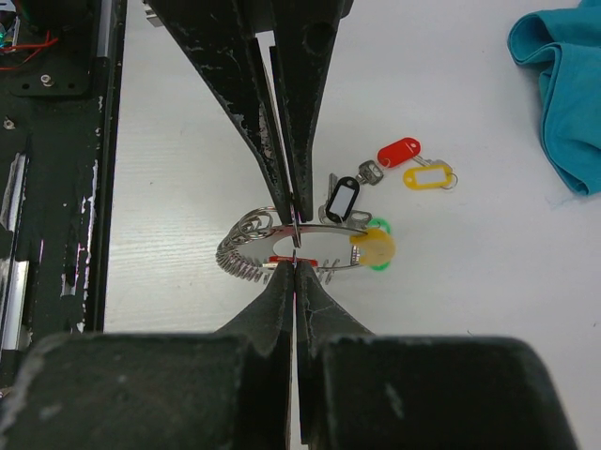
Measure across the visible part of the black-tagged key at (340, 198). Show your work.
Actual span ≈ 2.2 cm
Endpoints: (331, 194), (353, 204)
Apparent span = √((353 − 331)² + (204 − 194)²) = 24 px
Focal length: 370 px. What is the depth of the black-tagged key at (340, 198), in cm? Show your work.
Distance = focal length × actual span ÷ apparent span = 370 × 2.2 ÷ 24 = 33.9 cm
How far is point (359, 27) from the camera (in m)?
0.41
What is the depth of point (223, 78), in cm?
9.9
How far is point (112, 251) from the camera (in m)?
0.31
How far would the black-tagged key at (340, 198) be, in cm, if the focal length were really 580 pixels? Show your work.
Distance = focal length × actual span ÷ apparent span = 580 × 2.2 ÷ 24 = 53.2 cm
